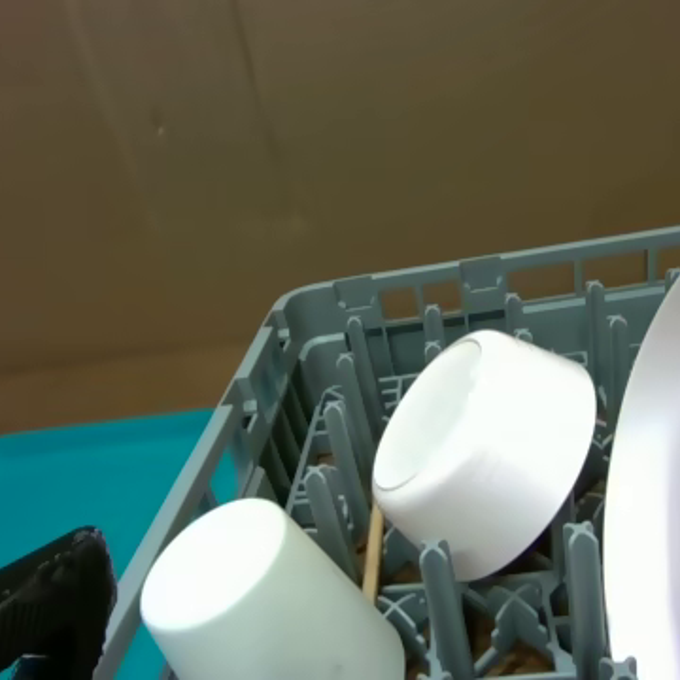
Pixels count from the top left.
the grey dish rack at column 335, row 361 lateral offset from the fingertips: left: 54 millimetres
